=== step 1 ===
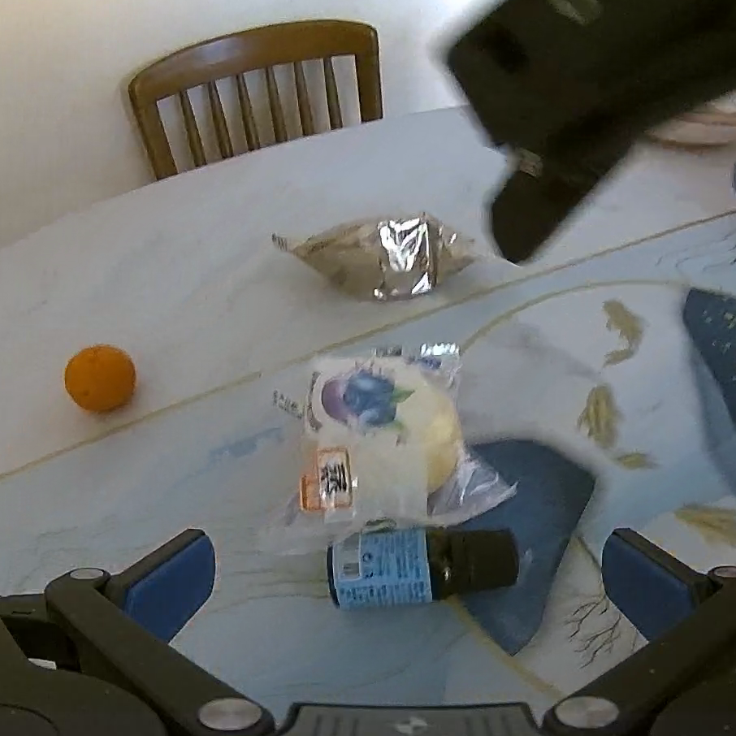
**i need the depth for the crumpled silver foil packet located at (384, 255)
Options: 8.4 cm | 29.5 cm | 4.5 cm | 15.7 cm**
29.5 cm

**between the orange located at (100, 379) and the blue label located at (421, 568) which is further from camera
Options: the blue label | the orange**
the orange

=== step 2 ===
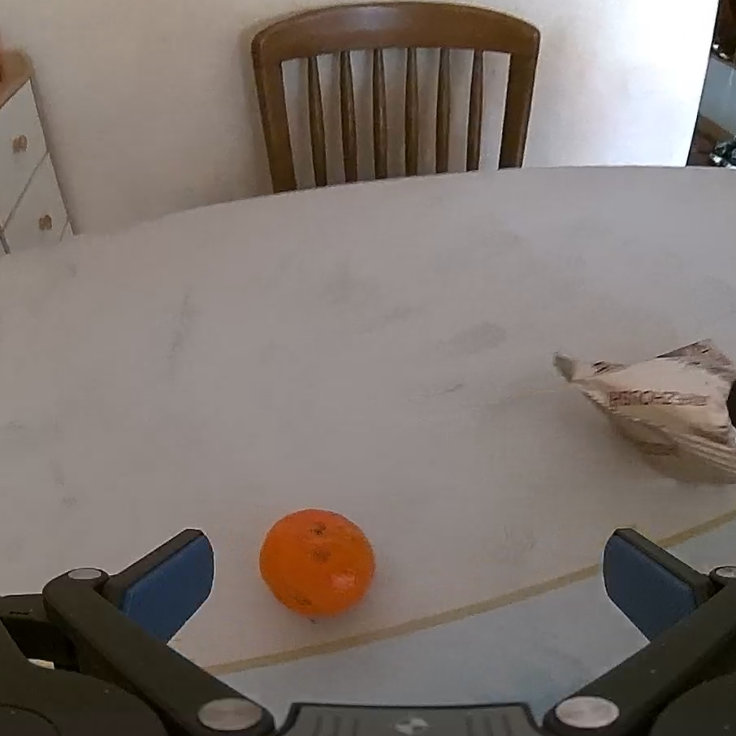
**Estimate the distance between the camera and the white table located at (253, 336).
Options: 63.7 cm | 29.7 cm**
29.7 cm

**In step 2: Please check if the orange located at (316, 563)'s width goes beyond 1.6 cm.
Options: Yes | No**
Yes

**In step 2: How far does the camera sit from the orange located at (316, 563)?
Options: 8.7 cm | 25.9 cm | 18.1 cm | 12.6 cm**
18.1 cm

